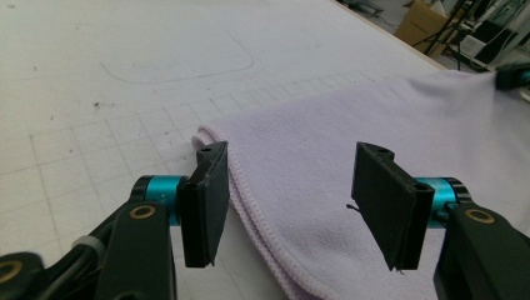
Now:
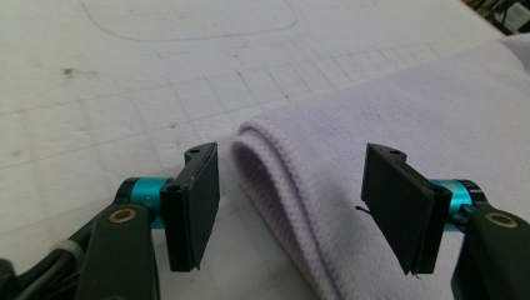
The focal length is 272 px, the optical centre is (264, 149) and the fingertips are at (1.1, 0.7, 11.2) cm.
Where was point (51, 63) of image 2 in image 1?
[86, 100]
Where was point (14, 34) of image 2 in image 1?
[61, 85]
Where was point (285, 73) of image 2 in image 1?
[244, 97]
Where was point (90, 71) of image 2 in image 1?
[110, 103]
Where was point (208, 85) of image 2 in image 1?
[189, 108]
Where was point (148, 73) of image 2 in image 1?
[148, 102]
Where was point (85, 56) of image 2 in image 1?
[106, 95]
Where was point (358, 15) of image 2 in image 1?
[303, 55]
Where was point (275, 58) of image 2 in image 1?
[237, 88]
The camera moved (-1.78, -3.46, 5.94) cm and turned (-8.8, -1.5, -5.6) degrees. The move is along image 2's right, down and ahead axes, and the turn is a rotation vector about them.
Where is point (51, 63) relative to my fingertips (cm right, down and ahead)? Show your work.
Same point in image 1: (86, 100)
Lens distortion: small
Corrected for the turn = (86, 100) rotated by (8.8, 1.5, 5.6) degrees = (96, 39)
Shift in x = 96 - 51 = 45 px
Pixels from centre = 96 - 264 = -168 px
Depth = (focal length * move right - pixels from centre * move ahead) / shift = (272 * (-1.78) - (-168) * 5.94) / 45 = (-484.16 - (-997.92)) / 45 = 513.76 / 45 = 11.4 cm
Right of the camera = (x - centre x) * depth / focal length = (51 - 264) * 11.4 / 272 = -8.9 cm
Down from the camera = (y - centre y) * depth / focal length = (63 - 149) * 11.4 / 272 = -3.6 cm
From the fingertips = (right, down, depth) - fingertips = (-8.9, -3.6, 11.4) - (1.1, 0.7, 11.2) = (-10.0, -4.3, 0.2) cm
Would closing now pinch that exact spot? no
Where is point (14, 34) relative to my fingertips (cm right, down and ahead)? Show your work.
Same point in image 1: (61, 85)
Lens distortion: small
Corrected for the turn = (61, 85) rotated by (8.8, 1.5, 5.6) degrees = (71, 20)
Shift in x = 71 - 14 = 57 px
Pixels from centre = 71 - 264 = -193 px
Depth = (focal length * move right - pixels from centre * move ahead) / shift = (272 * (-1.78) - (-193) * 5.94) / 57 = (-484.16 - (-1146.42)) / 57 = 662.26 / 57 = 11.6 cm
Right of the camera = (x - centre x) * depth / focal length = (14 - 264) * 11.6 / 272 = -10.7 cm
Down from the camera = (y - centre y) * depth / focal length = (34 - 149) * 11.6 / 272 = -4.9 cm
From the fingertips = (right, down, depth) - fingertips = (-10.7, -4.9, 11.6) - (1.1, 0.7, 11.2) = (-11.8, -5.6, 0.4) cm
Would closing now pinch that exact spot? no
